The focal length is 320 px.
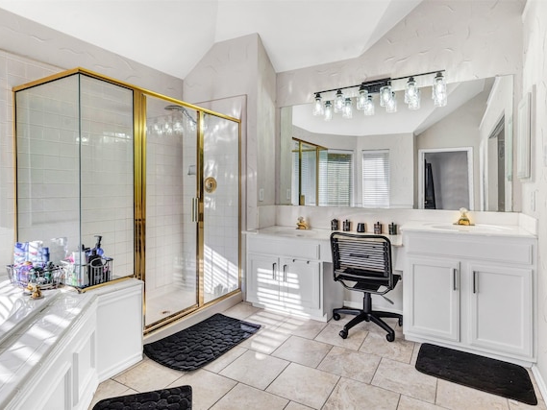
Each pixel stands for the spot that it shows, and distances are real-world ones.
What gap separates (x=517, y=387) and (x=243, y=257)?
2459 millimetres

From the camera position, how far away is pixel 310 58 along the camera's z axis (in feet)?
11.2

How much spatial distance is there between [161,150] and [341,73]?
1949 mm

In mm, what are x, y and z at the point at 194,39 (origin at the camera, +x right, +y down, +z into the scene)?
(-831, -1753, 3483)

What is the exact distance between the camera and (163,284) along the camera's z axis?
119 inches

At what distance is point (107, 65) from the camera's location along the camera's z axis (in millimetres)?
3076

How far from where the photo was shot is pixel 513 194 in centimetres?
256

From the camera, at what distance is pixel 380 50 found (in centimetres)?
310

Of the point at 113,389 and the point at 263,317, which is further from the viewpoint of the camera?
the point at 263,317

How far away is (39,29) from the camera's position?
2.61 metres

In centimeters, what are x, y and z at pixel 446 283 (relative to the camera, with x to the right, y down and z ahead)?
(128, 58, 234)

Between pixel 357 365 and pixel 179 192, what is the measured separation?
7.00ft

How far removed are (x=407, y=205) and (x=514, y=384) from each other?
60.4 inches

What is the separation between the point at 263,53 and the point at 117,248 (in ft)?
8.01

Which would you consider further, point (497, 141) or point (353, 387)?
point (497, 141)

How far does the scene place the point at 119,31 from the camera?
2981mm

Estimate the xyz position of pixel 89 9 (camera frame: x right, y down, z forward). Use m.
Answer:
(-1.49, -1.59, 2.70)

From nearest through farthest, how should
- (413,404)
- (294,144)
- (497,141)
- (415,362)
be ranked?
1. (413,404)
2. (415,362)
3. (497,141)
4. (294,144)

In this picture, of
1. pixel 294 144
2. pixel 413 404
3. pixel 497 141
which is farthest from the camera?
pixel 294 144

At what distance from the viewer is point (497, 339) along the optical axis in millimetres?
2178

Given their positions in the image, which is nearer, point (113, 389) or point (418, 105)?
point (113, 389)

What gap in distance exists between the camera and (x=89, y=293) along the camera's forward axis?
2017 mm

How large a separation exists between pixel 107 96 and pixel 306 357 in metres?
2.35
